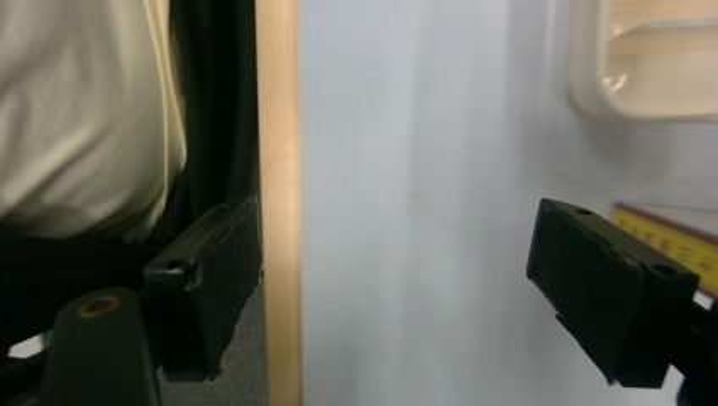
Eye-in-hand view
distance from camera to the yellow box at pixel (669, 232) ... 166 mm
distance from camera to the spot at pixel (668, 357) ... 66 mm
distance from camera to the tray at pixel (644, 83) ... 195 mm
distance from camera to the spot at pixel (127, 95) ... 243 mm
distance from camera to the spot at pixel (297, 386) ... 274 mm
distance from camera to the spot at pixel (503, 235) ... 222 mm
